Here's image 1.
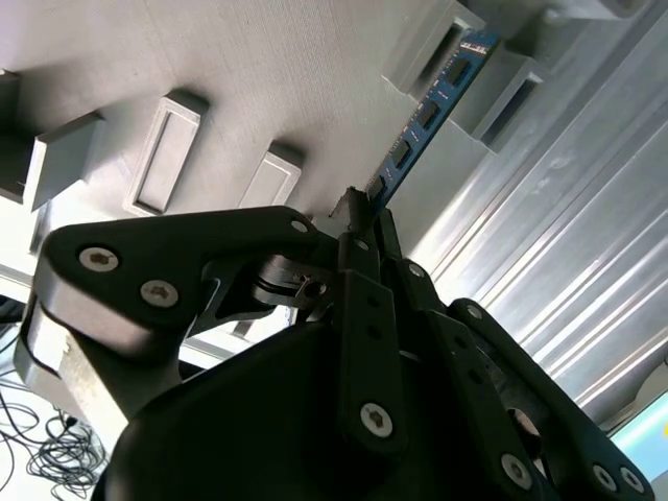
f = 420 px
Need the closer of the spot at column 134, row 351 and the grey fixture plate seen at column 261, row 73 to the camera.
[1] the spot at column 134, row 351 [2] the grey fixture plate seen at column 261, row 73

[1]

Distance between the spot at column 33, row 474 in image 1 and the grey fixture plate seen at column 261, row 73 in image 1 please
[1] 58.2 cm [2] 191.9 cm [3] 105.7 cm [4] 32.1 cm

[2]

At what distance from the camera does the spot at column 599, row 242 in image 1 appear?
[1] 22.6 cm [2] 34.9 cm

[1]

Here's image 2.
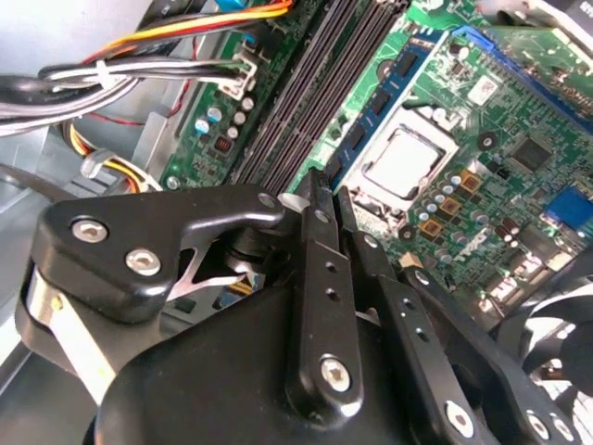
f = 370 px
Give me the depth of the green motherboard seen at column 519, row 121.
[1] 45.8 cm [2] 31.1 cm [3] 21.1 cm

[3]

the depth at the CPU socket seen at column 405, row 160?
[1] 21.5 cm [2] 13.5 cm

[1]

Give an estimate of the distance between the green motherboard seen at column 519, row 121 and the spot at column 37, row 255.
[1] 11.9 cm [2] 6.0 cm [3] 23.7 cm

[3]

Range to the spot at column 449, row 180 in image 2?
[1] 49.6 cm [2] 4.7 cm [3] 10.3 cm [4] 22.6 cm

[4]

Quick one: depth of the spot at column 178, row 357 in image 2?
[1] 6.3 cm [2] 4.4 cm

[1]

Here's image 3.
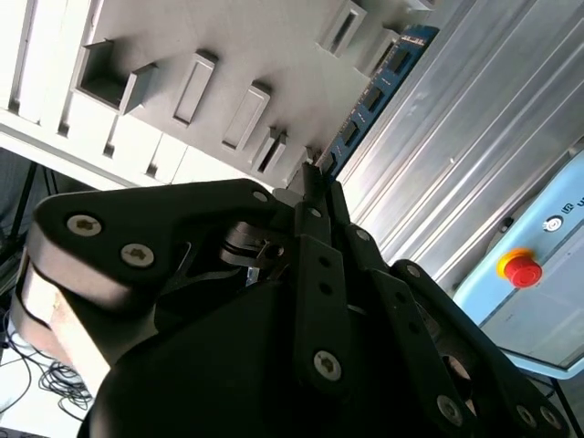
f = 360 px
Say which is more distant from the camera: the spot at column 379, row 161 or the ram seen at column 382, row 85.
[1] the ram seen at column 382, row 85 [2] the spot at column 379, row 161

[2]

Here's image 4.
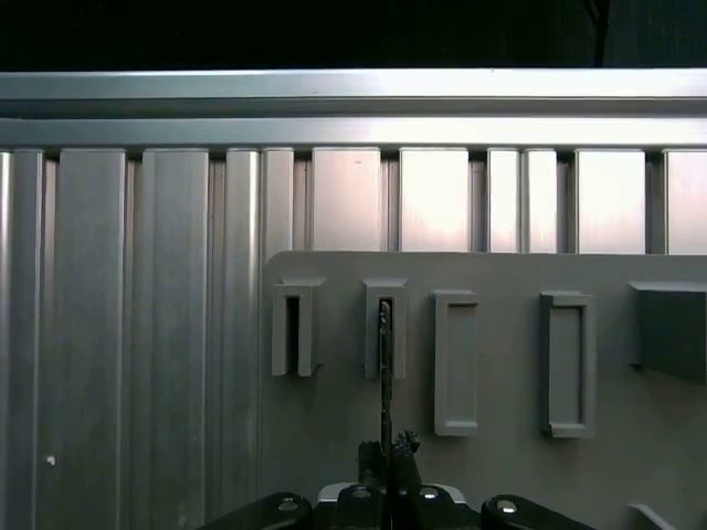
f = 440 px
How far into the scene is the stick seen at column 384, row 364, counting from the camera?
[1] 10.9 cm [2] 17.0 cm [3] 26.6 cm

[2]

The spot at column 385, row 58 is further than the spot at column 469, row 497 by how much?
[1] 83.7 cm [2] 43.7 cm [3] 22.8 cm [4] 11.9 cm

[1]

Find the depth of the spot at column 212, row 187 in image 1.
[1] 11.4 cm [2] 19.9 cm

[2]

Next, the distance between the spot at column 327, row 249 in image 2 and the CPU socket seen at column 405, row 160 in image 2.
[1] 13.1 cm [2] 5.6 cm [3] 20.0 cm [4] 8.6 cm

[1]

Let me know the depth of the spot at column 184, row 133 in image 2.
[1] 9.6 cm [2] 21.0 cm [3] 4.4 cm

[2]

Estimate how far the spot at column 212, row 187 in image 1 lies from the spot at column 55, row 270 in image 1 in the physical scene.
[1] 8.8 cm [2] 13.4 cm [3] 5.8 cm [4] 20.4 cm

[2]

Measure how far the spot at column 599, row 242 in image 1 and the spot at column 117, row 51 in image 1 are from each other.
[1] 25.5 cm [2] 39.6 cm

[1]

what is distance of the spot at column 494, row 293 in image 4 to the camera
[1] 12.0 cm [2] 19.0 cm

[2]

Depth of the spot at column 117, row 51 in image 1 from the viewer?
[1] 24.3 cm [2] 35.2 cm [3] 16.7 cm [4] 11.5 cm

[3]

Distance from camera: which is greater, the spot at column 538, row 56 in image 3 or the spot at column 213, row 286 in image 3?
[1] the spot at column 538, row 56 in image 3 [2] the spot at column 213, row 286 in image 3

[1]

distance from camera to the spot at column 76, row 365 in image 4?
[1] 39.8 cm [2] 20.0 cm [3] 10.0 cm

[2]

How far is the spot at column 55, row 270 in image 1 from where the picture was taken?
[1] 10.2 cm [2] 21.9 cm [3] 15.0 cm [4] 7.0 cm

[4]

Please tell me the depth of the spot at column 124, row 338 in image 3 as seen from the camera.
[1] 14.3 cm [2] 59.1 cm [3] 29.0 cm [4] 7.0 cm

[4]

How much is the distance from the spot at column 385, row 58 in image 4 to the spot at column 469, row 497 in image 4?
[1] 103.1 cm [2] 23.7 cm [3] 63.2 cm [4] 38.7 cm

[1]

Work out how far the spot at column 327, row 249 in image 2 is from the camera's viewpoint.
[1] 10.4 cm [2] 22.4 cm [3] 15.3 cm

[1]

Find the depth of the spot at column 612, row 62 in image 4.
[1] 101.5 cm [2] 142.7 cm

[1]

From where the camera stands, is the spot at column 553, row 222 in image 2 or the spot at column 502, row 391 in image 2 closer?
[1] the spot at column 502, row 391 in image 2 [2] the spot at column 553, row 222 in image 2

[1]

